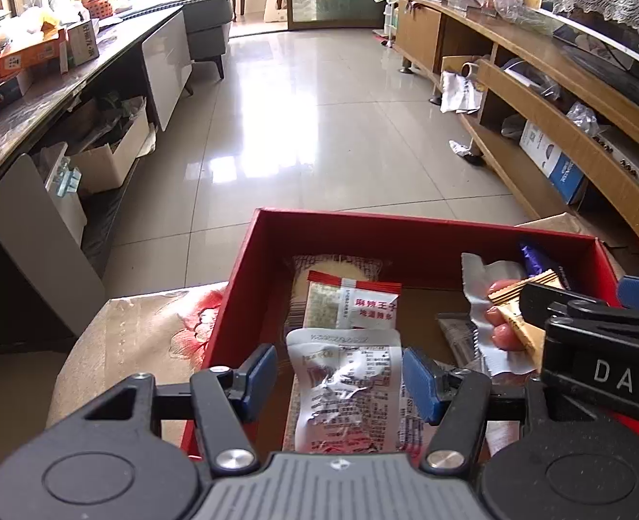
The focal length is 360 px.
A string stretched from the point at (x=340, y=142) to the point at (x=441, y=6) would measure 57.6 cm.
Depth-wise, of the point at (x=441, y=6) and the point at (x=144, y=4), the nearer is the point at (x=441, y=6).
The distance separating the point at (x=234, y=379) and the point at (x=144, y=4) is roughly 182.4 cm.
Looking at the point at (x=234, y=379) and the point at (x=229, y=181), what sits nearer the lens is the point at (x=234, y=379).
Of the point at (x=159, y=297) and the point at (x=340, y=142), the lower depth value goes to the point at (x=159, y=297).
